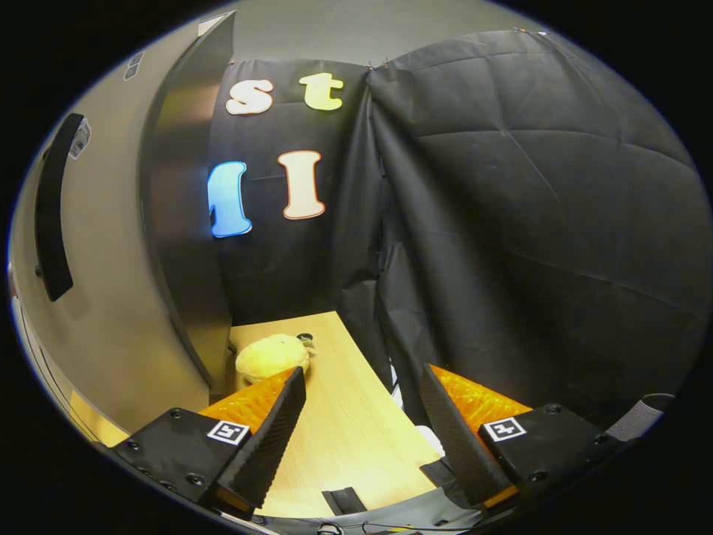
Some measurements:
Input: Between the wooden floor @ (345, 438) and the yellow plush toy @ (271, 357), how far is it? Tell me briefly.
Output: Roughly 26.3cm in a straight line.
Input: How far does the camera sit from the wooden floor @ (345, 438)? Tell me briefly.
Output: Depth: 36.0cm.
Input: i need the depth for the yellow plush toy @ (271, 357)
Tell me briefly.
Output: Estimated at 47.1cm.
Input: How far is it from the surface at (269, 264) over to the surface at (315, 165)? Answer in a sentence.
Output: It's about 46.7cm.
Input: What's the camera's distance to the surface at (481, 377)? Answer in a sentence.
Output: Its depth is about 59.8cm.
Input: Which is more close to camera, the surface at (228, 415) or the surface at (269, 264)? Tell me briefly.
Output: Going with the surface at (228, 415).
